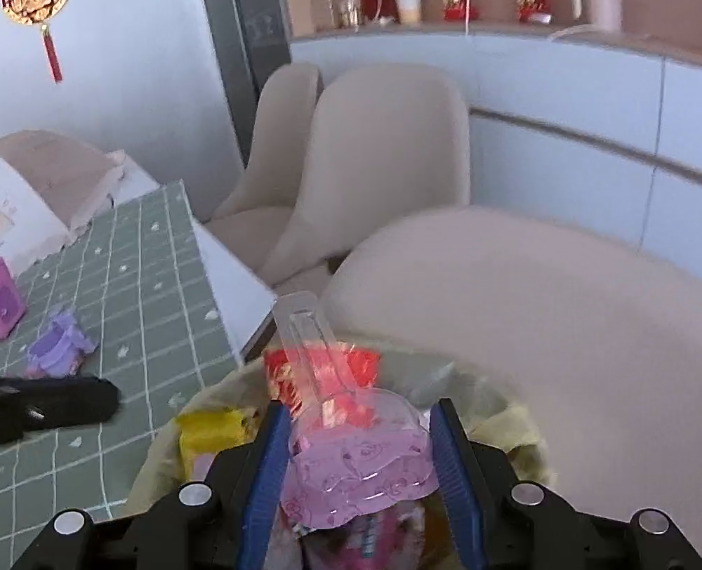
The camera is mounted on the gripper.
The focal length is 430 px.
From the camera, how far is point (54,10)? around 1393 mm
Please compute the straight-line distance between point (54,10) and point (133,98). around 678 mm
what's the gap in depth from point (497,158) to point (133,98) around 972 mm
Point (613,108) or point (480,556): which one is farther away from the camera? point (613,108)
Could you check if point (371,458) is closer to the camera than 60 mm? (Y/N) N
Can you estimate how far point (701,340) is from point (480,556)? around 189 mm
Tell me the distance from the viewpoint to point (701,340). around 167 mm
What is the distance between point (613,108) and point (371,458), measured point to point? around 771 mm
